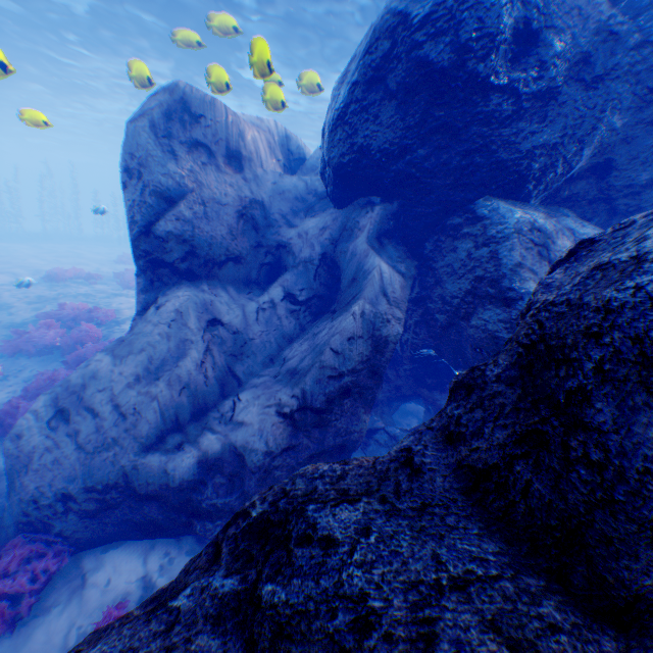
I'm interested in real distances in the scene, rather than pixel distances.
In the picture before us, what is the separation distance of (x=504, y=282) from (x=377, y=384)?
8.20 ft

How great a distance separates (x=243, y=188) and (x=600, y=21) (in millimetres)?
6145

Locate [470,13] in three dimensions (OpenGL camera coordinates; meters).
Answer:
(1.87, 4.05, -4.23)

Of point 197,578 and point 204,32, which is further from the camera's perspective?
point 204,32

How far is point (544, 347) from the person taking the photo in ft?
5.28

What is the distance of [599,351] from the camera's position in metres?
1.33

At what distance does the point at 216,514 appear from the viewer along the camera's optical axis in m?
4.88

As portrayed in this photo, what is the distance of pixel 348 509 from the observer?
1605mm

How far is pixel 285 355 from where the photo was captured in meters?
6.12

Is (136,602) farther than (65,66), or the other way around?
(65,66)

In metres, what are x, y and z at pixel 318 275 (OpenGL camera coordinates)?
(-0.16, 1.06, -6.83)

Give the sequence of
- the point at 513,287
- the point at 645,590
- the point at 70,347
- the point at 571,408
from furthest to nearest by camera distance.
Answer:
the point at 70,347
the point at 513,287
the point at 571,408
the point at 645,590

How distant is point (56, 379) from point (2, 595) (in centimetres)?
551

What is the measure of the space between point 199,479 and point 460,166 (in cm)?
635

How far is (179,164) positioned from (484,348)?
20.1 feet

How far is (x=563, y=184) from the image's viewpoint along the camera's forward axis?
17.5ft

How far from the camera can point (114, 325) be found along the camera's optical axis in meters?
12.2

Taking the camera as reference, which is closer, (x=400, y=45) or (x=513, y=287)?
(x=513, y=287)

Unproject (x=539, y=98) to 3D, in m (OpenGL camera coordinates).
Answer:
(3.02, 3.24, -4.63)

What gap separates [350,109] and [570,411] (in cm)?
570

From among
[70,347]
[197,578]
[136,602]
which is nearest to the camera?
[197,578]

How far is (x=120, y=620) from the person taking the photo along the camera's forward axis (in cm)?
176

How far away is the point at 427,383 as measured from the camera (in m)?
7.40
